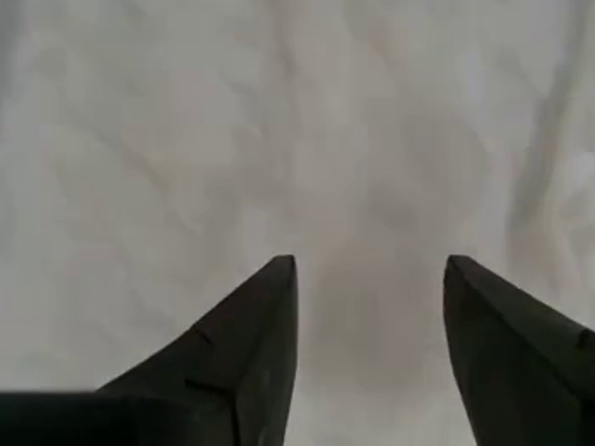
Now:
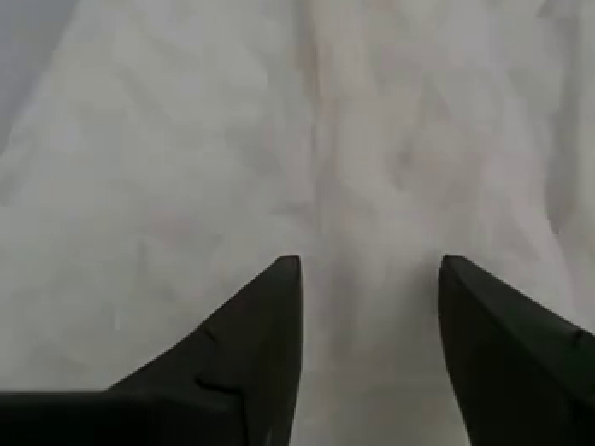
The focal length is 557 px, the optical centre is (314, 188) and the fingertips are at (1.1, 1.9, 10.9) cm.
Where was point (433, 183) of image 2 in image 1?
[415, 187]
